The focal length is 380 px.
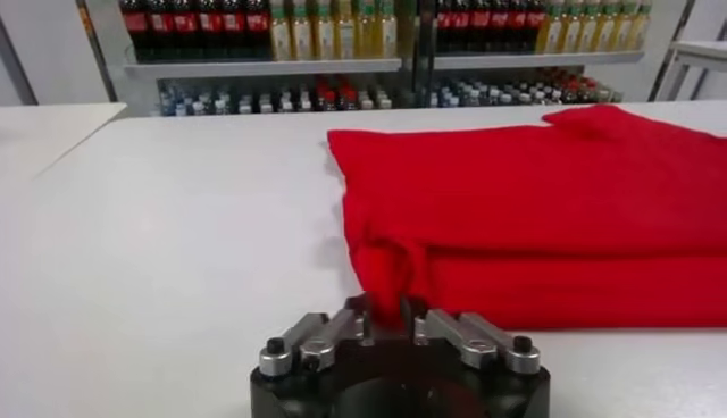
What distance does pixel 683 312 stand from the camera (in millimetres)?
228

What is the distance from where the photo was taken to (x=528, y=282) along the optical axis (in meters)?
0.249

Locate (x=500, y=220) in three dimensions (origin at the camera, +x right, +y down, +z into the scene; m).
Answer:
(0.113, 0.005, 0.311)

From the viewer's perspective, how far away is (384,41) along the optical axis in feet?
4.190

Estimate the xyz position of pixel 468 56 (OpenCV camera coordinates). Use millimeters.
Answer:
(371, -561, 1321)

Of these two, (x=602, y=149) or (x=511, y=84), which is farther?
(x=511, y=84)

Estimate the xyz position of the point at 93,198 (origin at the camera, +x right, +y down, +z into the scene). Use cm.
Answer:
(-25.2, -1.6, 34.6)

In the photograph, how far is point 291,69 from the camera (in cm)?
123.9

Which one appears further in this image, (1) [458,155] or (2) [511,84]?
(2) [511,84]

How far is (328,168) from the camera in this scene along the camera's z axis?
0.404 meters

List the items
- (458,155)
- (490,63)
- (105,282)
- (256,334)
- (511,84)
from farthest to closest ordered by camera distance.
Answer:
(511,84)
(490,63)
(458,155)
(105,282)
(256,334)

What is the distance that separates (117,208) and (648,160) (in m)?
0.550

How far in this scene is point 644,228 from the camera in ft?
0.993

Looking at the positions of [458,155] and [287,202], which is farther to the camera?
[458,155]

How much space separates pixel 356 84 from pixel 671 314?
1.440m

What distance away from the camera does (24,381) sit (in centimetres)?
19.3

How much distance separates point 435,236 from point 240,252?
148 millimetres

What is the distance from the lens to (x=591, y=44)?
1416 mm

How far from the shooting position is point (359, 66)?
1.273m

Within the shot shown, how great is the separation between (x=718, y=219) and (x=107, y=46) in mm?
1402

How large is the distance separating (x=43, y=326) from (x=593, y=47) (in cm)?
176.0

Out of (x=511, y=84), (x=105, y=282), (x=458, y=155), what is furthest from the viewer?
(x=511, y=84)

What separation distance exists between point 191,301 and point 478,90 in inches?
58.35
